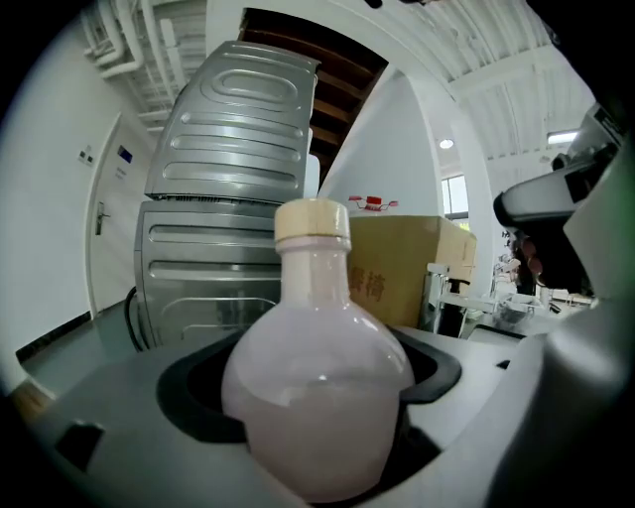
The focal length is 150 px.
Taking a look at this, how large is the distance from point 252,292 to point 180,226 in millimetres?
261

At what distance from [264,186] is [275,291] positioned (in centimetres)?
30.2

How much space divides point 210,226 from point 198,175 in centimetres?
14.6

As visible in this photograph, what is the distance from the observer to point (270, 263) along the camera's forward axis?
1.348ft

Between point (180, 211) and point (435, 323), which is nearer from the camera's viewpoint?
point (435, 323)

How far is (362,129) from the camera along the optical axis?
1.295 m

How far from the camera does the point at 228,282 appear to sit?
14.26 inches

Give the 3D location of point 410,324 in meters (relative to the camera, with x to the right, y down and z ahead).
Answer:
(0.247, 0.186, 0.340)

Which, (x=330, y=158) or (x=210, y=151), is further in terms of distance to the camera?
(x=330, y=158)

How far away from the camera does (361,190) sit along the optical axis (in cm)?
135.5

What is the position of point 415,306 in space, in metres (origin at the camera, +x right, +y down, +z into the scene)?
(0.252, 0.132, 0.336)

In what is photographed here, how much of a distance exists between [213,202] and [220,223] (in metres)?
0.059

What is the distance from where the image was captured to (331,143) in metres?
1.417

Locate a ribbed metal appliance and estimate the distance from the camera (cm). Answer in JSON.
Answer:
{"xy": [233, 197], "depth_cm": 35.5}

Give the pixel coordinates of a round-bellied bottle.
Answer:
[318,397]

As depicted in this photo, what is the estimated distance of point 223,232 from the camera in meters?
0.352

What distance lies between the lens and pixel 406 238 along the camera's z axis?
371 millimetres

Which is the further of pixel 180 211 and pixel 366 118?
pixel 366 118

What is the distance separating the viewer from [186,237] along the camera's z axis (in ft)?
1.015

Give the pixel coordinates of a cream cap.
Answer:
(312, 223)
